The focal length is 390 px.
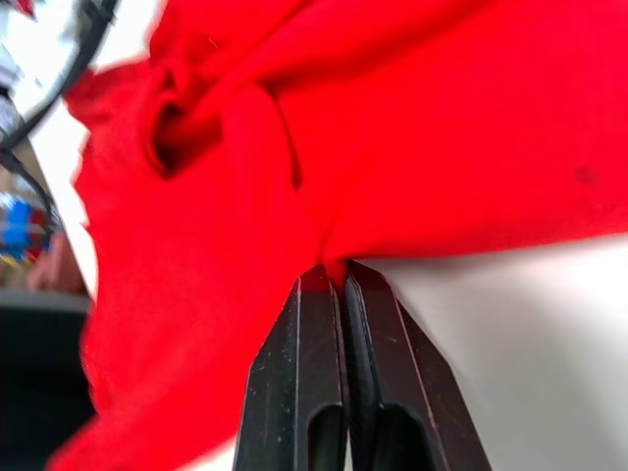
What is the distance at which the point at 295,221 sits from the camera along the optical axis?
0.101 metres

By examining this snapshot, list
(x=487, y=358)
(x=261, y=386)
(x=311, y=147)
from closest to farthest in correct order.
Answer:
1. (x=261, y=386)
2. (x=487, y=358)
3. (x=311, y=147)

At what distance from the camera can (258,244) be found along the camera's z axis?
0.111 m

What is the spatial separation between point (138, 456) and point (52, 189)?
249mm

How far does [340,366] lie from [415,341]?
0.047 feet

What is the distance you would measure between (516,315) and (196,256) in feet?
0.339

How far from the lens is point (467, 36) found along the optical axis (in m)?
0.084

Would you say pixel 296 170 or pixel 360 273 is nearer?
pixel 360 273

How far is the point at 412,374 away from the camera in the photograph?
6.0cm

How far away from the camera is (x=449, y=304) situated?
8.7cm

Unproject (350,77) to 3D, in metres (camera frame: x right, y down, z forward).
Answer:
(0.010, -0.043, 0.105)

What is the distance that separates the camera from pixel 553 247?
75 millimetres

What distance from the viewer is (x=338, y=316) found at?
69mm

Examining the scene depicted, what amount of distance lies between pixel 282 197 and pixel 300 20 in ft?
0.165

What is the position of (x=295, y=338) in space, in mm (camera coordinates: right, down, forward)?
(-3, 18, 64)

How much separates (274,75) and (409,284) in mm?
77

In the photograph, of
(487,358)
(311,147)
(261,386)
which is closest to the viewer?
(261,386)

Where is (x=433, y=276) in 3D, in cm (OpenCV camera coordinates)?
(2.7, 1.0, 8.8)

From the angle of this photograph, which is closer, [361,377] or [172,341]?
[361,377]

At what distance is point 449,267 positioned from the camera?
0.086 metres

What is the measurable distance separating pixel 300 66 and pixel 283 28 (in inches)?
0.62

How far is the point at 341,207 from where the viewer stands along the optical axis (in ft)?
0.305

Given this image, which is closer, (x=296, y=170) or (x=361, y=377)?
(x=361, y=377)
